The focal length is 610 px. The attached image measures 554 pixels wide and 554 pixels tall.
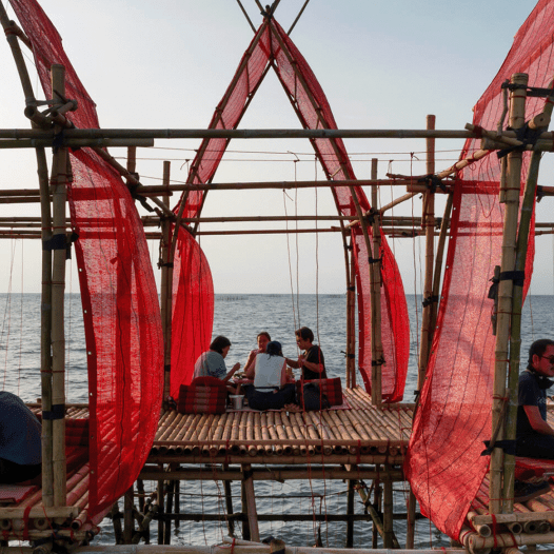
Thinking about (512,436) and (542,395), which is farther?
(542,395)

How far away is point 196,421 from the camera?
7540mm

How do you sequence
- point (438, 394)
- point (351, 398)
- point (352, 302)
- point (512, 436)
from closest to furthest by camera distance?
point (512, 436), point (438, 394), point (351, 398), point (352, 302)

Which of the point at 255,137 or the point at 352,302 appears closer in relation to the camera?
the point at 255,137

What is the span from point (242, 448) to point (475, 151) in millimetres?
3660

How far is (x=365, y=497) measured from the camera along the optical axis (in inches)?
383

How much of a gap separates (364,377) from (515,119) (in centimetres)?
624

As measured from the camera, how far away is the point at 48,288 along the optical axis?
442 centimetres

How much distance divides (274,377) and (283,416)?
682mm

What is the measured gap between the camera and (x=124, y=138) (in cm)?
455

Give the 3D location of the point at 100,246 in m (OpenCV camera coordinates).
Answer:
(-1.41, -0.24, 4.89)

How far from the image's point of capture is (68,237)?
4500 mm

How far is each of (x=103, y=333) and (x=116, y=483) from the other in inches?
49.2

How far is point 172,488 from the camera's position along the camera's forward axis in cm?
1091

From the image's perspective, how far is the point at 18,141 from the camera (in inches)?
174

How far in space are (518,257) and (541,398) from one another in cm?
204

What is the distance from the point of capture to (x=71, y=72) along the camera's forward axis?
18.2 ft

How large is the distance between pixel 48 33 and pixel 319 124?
4.40m

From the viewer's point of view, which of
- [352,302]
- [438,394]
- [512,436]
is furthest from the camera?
[352,302]

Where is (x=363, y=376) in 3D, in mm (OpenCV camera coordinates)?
(1425, 1633, 9997)

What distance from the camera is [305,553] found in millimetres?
4548

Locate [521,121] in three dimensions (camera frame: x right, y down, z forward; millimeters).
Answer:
(1753, -1111, 4400)

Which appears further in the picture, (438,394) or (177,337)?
(177,337)
